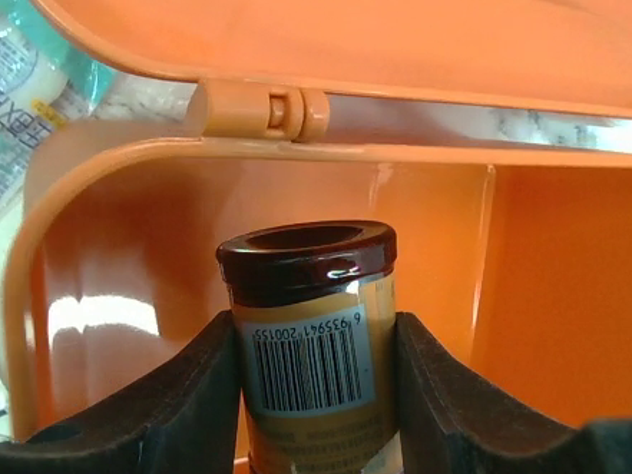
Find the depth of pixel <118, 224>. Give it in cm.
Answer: 20.1 centimeters
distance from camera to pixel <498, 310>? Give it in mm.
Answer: 287 millimeters
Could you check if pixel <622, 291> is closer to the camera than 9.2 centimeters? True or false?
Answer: False
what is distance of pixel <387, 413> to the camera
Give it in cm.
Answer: 7.9 centimeters
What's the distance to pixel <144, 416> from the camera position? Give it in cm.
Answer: 8.2 centimeters
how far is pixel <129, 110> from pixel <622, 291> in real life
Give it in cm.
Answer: 20.3 centimeters
